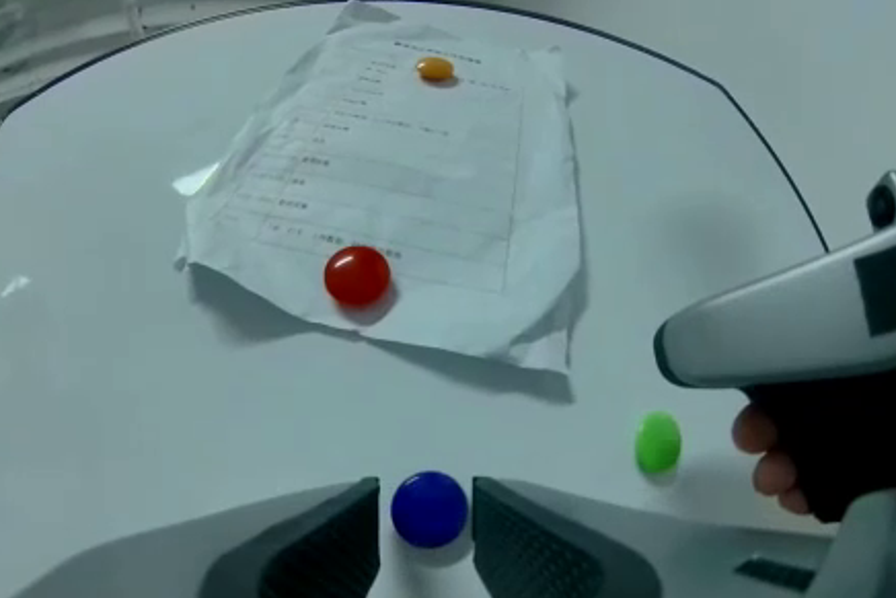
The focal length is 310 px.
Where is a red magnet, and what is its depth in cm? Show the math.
Pixel: (356, 274)
Endpoints: (325, 279), (391, 279)
Size in pixels = 391 − 325 = 66 px
True size ≈ 2.8 cm
Distance from the camera = focal length × true size ÷ size in pixels = 310 × 2.8 ÷ 66 = 13.2 cm
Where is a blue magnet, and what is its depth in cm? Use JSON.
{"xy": [428, 506], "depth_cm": 10.8}
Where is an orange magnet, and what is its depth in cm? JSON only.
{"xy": [436, 68], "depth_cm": 19.3}
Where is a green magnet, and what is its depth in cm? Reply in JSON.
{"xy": [656, 444], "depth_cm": 12.2}
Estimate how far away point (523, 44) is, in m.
0.242
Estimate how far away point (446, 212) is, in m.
0.155
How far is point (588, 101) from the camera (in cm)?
21.7
